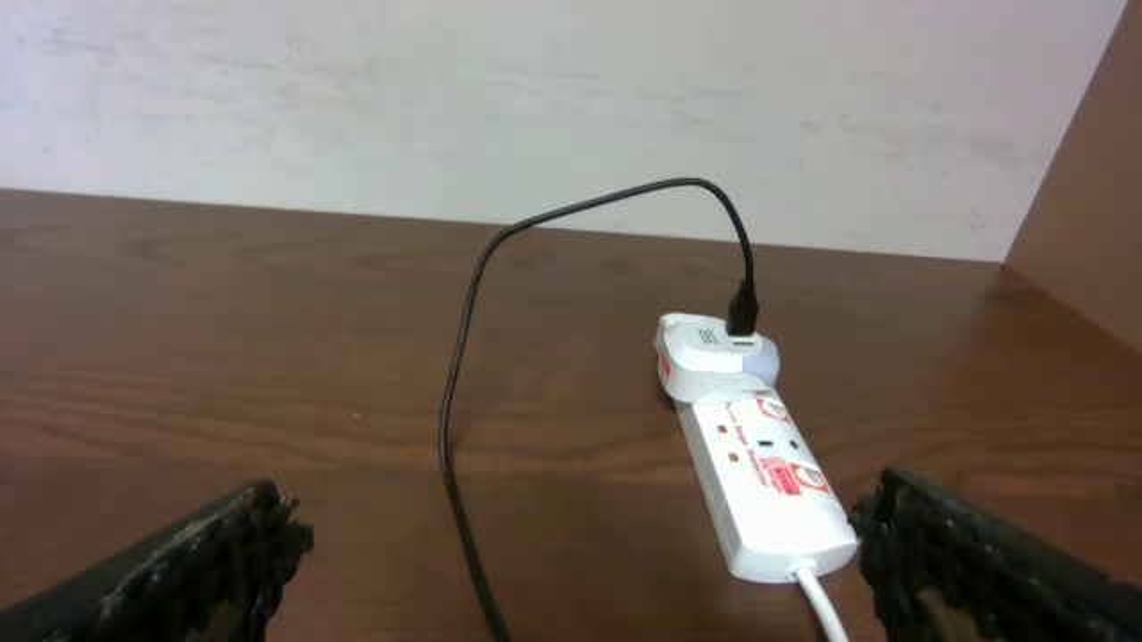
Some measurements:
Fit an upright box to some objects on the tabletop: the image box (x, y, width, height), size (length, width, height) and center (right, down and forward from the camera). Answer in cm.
1. white power strip: [676, 391, 182, 192]; [10.8, 6.2, 2.7]; [10.0, 8.9, 31.5] cm

